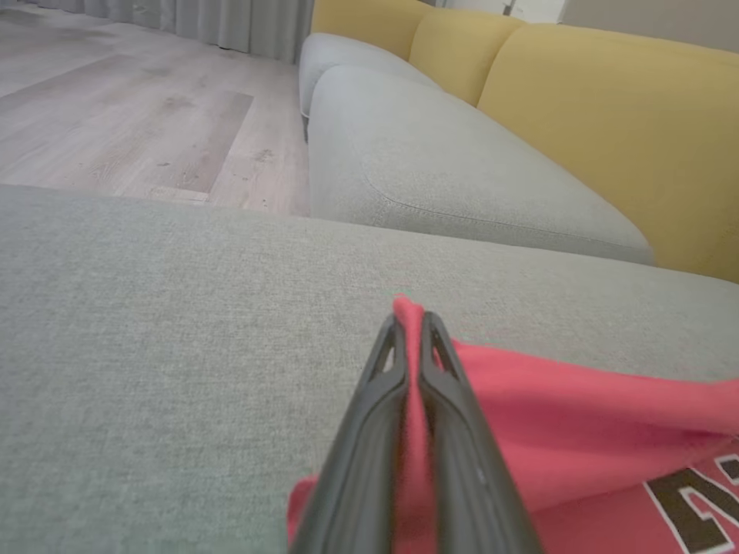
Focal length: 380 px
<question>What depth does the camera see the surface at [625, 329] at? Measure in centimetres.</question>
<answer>25.4 centimetres</answer>
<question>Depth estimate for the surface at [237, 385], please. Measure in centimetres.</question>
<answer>15.7 centimetres</answer>
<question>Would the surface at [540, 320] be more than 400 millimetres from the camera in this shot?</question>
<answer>no</answer>
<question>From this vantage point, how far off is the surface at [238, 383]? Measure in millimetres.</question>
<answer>158 millimetres</answer>
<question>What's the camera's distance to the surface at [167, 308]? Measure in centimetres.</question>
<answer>18.7 centimetres</answer>
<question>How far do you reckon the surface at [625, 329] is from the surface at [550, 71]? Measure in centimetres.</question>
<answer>108.6 centimetres</answer>
